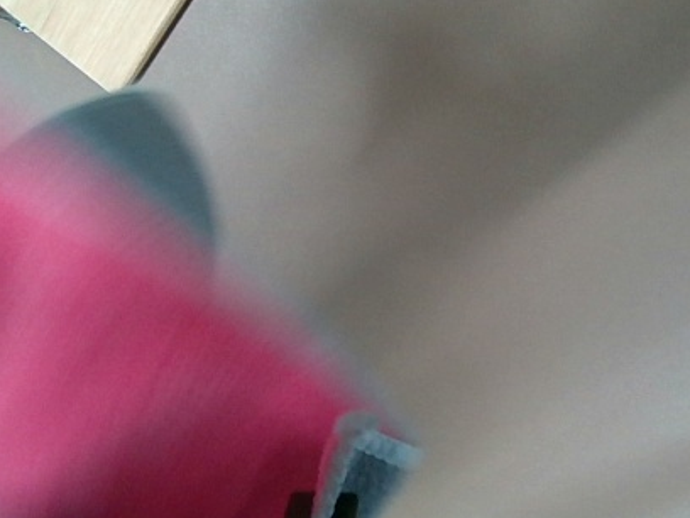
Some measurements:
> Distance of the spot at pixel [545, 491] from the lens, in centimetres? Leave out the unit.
55.0
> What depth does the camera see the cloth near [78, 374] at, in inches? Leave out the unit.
7.1
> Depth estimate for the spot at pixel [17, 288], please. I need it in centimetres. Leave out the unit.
18.6
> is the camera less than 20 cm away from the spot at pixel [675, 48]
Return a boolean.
false
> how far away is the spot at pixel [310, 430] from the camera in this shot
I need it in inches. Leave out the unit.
6.9
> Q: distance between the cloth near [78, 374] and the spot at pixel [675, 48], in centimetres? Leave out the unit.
33.3
